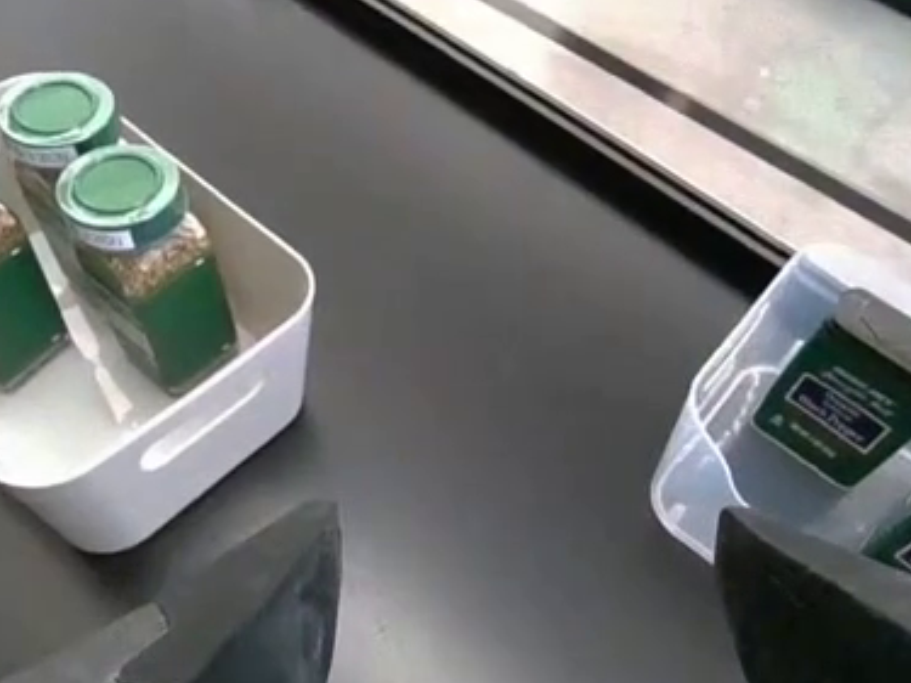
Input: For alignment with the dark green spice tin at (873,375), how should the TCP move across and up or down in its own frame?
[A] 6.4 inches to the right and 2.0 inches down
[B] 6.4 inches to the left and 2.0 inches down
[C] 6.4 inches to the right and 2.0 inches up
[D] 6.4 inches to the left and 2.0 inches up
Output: [A]
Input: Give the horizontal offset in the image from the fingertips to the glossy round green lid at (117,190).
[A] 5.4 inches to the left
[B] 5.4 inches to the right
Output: [A]
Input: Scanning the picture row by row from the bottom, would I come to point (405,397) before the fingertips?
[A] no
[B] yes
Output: [A]
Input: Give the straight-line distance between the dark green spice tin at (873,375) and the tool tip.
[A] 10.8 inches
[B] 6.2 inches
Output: [A]
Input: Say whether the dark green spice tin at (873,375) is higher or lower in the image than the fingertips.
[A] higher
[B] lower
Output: [A]
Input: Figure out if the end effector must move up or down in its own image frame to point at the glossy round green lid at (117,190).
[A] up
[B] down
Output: [A]
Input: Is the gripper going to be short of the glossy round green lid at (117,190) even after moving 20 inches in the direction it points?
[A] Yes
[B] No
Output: [B]
